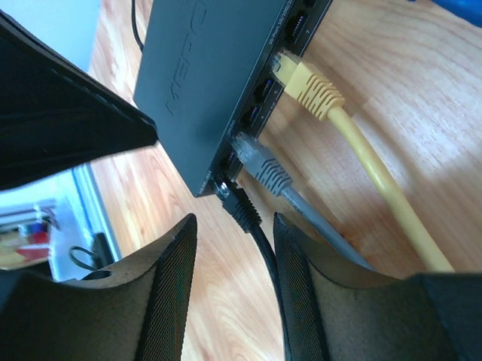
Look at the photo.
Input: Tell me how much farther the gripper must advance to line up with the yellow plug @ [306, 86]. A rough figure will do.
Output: 0.02 m
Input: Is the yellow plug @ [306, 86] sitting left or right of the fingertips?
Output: Right
